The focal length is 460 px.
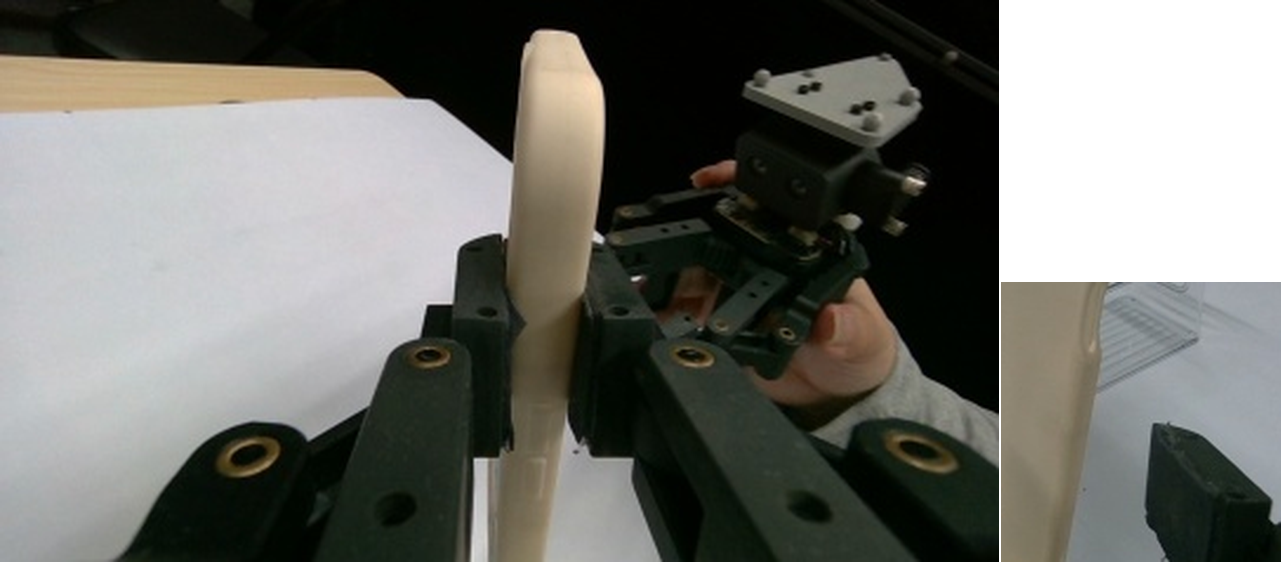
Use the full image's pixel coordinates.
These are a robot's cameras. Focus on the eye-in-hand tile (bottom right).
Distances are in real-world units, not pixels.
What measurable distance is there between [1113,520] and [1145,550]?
23mm

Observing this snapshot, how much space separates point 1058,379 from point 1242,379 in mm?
224

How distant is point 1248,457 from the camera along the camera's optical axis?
0.898ft

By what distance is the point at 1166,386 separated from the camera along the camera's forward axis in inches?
12.65

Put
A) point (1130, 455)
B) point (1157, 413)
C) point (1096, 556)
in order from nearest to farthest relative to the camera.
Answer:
point (1096, 556), point (1130, 455), point (1157, 413)

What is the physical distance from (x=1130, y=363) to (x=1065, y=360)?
0.742ft

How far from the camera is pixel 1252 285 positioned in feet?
1.36

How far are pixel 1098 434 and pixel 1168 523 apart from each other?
7.83 inches

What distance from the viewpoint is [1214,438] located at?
0.934ft

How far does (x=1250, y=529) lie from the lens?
2.96 inches

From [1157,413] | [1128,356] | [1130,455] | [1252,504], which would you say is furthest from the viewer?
[1128,356]

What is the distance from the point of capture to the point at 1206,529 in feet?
0.25

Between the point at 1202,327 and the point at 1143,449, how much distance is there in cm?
13.7

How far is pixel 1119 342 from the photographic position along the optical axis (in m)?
0.36

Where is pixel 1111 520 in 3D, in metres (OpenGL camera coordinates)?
(-0.016, -0.052, -0.241)

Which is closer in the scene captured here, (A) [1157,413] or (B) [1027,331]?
(B) [1027,331]

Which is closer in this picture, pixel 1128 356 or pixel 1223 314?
pixel 1128 356

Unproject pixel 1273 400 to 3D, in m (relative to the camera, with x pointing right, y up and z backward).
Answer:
(0.078, 0.013, -0.307)

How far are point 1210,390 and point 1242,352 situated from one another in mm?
48

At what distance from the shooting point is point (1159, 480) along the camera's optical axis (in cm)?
9.5

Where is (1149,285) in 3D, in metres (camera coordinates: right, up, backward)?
(0.005, 0.122, -0.423)

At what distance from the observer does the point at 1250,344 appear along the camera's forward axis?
1.157ft
